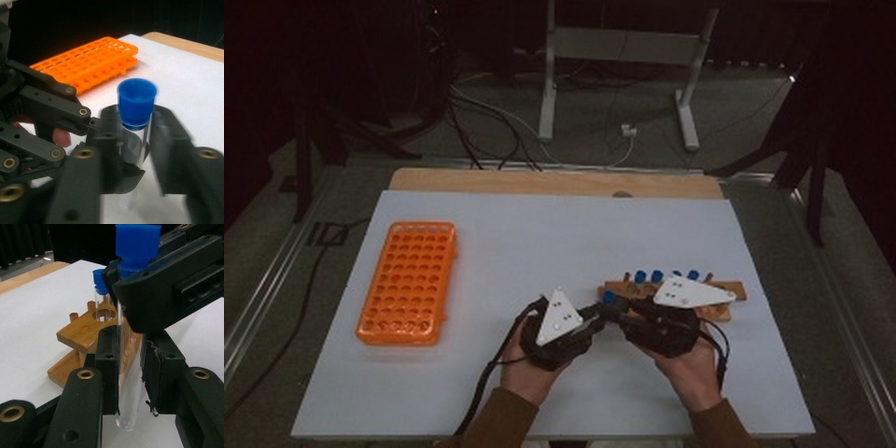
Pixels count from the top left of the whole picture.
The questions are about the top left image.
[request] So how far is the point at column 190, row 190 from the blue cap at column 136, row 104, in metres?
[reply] 0.035 m.
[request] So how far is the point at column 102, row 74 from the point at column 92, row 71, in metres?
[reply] 0.031 m.
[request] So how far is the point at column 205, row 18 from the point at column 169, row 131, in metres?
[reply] 1.606 m.
